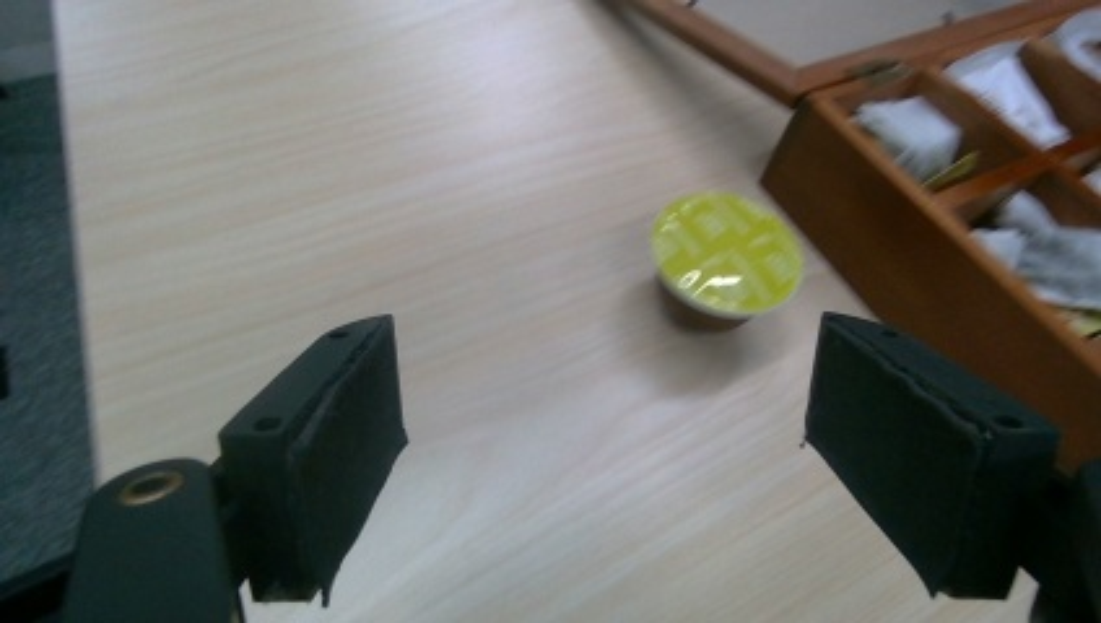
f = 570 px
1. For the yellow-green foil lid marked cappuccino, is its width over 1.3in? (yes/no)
Yes
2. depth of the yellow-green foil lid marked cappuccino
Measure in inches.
7.7
